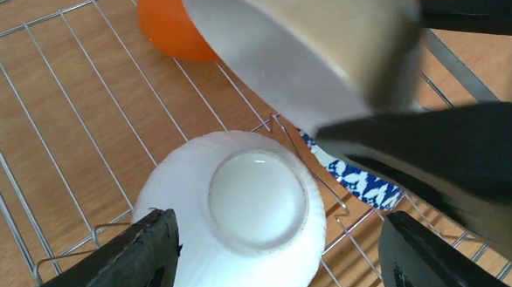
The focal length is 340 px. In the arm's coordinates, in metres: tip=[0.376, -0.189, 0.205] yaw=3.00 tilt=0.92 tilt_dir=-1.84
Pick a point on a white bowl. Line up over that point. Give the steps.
White bowl: at (309, 15)
Spot straight below the gripper: (254, 248)
Offset right in the picture ≈ 0.006 m
Offset up in the picture ≈ 0.060 m
Picture right, in the arm's axes = (cos(yaw), sin(yaw)) = (cos(3.00), sin(3.00)) = (-0.990, 0.141)
Picture up, in the arm's axes = (-sin(yaw), cos(yaw)) = (-0.141, -0.990)
Move = offset right × picture right + offset up × picture up = 0.006 × (-0.990, 0.141) + 0.060 × (-0.141, -0.990) = (-0.014, -0.059) m
New position = tip + move = (0.376, -0.189) + (-0.014, -0.059) = (0.362, -0.248) m
Distance to move = √((-0.014)² + (-0.059)²) = 0.061 m
Lined up already (within 0.02 m)? 0.061 ≥ 0.02, so no
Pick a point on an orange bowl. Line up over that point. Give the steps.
Orange bowl: at (166, 24)
Spot straight below the gripper: (254, 248)
Offset right in the picture ≈ -0.074 m
Offset up in the picture ≈ 0.173 m
Picture right, in the arm's axes = (cos(yaw), sin(yaw)) = (cos(3.00), sin(3.00)) = (-0.990, 0.141)
Picture up, in the arm's axes = (-sin(yaw), cos(yaw)) = (-0.141, -0.990)
Move = offset right × picture right + offset up × picture up = -0.074 × (-0.990, 0.141) + 0.173 × (-0.141, -0.990) = (0.049, -0.182) m
New position = tip + move = (0.376, -0.189) + (0.049, -0.182) = (0.425, -0.371) m
Distance to move = √(0.049² + (-0.182)²) = 0.188 m
Lined up already (within 0.02 m)? 0.188 ≥ 0.02, so no
